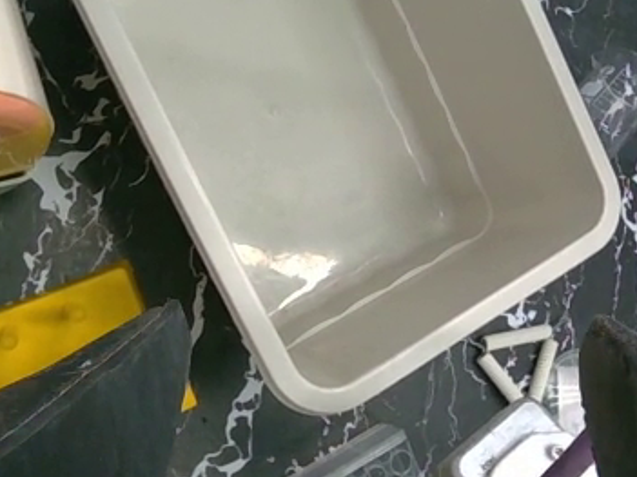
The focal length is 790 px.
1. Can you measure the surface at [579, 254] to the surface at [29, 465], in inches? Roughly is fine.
Approximately 14 inches.
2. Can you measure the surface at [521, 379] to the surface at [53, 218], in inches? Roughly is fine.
Approximately 13 inches.
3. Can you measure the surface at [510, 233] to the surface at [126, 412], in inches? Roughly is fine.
Approximately 15 inches.
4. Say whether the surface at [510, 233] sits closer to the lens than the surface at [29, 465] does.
No.
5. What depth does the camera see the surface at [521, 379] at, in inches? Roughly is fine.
Approximately 22 inches.
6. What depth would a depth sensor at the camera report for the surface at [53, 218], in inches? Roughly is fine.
Approximately 18 inches.
